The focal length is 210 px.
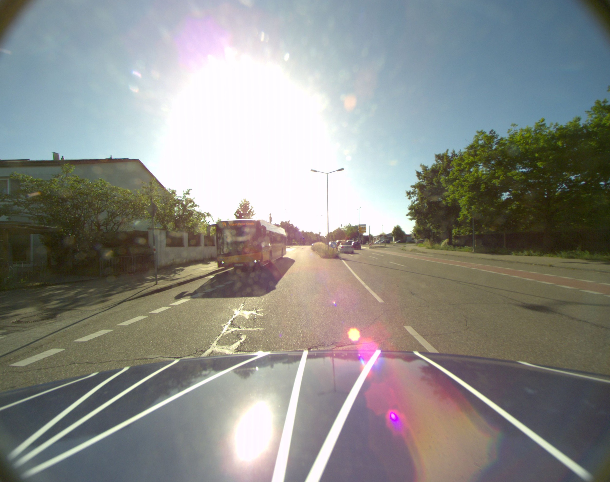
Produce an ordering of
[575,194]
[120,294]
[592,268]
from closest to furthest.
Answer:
[120,294], [592,268], [575,194]

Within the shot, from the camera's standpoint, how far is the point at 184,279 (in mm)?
9902

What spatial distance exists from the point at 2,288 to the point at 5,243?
1528 millimetres

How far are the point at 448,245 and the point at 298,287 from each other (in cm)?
2842

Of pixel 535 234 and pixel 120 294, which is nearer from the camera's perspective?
pixel 120 294

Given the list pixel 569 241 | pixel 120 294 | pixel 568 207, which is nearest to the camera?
pixel 120 294

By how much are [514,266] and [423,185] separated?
18.6 metres

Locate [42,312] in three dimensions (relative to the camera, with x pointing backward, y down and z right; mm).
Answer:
(-5577, 1786, -6879)

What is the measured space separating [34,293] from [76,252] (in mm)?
3193

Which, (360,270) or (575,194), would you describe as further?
(575,194)

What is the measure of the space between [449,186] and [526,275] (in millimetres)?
16529

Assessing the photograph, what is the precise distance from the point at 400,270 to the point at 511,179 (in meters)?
12.8

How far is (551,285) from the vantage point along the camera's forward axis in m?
7.69

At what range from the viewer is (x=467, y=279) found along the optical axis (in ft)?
29.6

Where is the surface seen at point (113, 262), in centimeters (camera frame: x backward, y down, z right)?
(-1197, 109, -1075)

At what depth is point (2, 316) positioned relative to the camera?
17.0 feet

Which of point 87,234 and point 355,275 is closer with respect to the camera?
point 355,275

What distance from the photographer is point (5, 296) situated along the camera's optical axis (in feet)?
22.9

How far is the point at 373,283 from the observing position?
817 cm

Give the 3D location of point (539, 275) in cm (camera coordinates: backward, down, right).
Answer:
(-979, 146, 1068)

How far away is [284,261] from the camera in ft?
59.8

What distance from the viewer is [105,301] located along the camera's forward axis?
6451 mm

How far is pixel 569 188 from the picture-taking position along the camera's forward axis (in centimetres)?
1680
